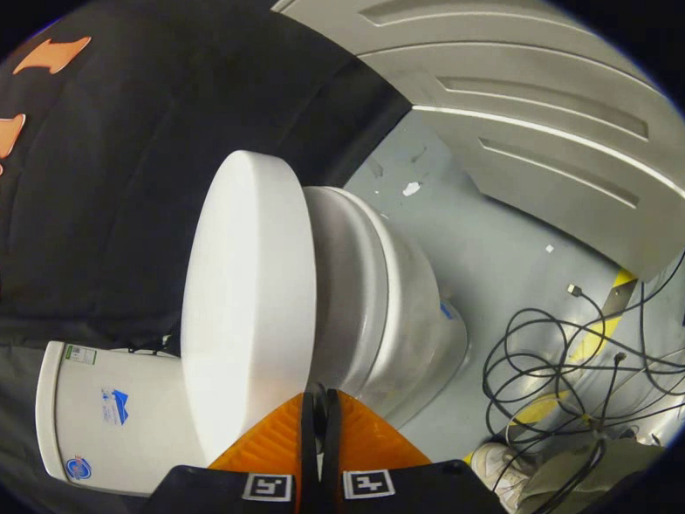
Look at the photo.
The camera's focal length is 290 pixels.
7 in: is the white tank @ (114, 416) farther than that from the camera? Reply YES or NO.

YES

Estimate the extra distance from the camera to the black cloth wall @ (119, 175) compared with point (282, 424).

~20.6 in

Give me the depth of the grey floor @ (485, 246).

~22.9 in

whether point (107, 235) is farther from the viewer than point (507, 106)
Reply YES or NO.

YES

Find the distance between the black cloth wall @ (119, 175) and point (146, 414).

~29.0 in

